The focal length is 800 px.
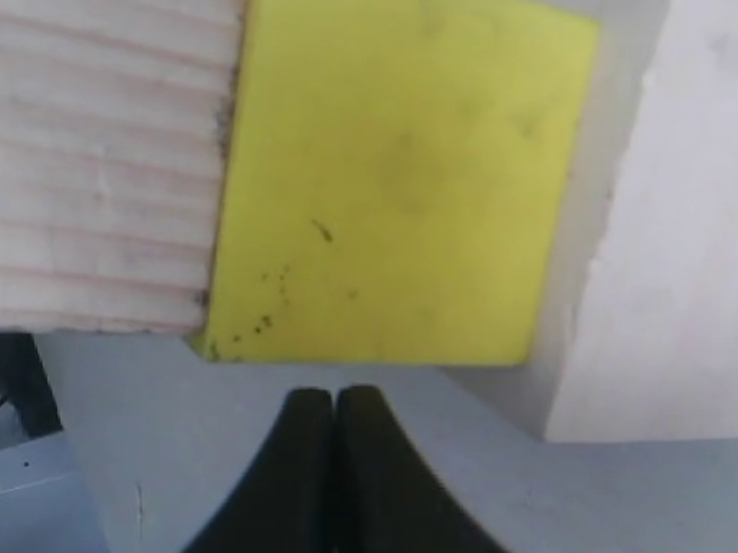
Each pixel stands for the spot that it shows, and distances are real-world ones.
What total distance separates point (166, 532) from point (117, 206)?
46.9 cm

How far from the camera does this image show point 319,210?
0.387 ft

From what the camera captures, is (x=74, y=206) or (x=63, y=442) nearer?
(x=74, y=206)

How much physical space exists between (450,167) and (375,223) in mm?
15

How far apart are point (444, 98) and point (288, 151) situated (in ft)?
0.085

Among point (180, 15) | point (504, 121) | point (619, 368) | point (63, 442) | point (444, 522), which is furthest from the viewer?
point (63, 442)

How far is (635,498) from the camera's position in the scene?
8.92 inches

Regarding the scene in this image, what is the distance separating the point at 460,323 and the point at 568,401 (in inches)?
0.98

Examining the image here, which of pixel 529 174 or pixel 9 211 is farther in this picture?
pixel 529 174

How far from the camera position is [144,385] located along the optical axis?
0.593m

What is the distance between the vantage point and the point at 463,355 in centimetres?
14.1

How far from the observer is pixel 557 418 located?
0.146m

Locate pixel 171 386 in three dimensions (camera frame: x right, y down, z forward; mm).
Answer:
(-134, 74, 545)

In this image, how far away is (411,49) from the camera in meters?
0.116

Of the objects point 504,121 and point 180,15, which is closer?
point 180,15

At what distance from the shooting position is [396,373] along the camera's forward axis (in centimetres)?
32.4

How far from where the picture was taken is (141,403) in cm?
59.7

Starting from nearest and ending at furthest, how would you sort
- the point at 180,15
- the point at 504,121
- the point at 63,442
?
the point at 180,15, the point at 504,121, the point at 63,442

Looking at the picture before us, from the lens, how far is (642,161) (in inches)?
5.28

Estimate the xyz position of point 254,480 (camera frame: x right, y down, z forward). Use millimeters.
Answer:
(-13, 22, 91)

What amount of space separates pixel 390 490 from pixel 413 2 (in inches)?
2.62

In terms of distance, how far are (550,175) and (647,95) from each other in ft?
0.063

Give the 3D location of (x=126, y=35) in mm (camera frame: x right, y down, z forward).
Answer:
(-31, -31, 100)
